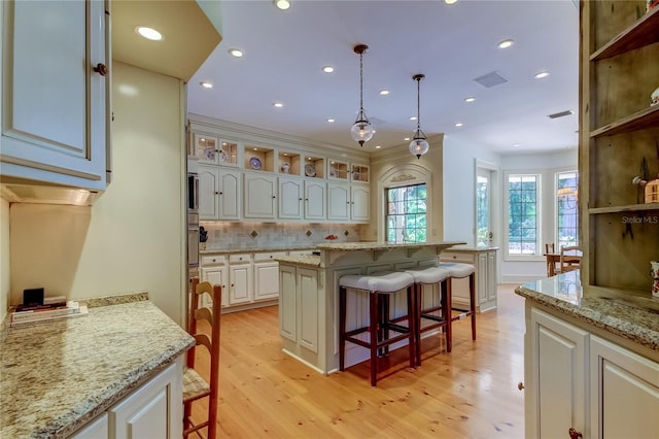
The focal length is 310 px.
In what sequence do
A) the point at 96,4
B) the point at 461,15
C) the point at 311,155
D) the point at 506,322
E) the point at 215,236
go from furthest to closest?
the point at 311,155
the point at 215,236
the point at 506,322
the point at 461,15
the point at 96,4

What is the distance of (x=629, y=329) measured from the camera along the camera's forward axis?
897 millimetres

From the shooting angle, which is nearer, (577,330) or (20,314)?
(577,330)

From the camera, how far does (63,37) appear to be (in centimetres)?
89

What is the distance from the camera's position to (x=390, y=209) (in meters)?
6.56

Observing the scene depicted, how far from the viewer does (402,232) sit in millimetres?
6383

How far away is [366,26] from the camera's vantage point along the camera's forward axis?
247 centimetres

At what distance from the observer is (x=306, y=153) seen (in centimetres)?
579

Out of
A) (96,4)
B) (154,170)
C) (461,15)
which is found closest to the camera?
(96,4)

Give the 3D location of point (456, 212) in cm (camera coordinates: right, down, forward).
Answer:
(230, -12, 565)

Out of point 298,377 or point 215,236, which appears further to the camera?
point 215,236

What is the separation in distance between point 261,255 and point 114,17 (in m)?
3.79

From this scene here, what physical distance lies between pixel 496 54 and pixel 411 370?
2997 mm

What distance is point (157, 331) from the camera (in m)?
1.26

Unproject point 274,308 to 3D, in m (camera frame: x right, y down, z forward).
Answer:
(-0.88, 1.42, 4.99)

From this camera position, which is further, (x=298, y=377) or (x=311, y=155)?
(x=311, y=155)

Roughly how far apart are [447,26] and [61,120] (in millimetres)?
2651

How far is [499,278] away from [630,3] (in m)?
6.63

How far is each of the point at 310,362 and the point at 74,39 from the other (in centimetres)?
275

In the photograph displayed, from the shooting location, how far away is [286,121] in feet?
15.6

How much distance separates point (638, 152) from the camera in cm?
125

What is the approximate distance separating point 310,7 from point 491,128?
13.3ft

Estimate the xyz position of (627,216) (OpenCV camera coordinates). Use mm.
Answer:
(1212, -10, 1268)
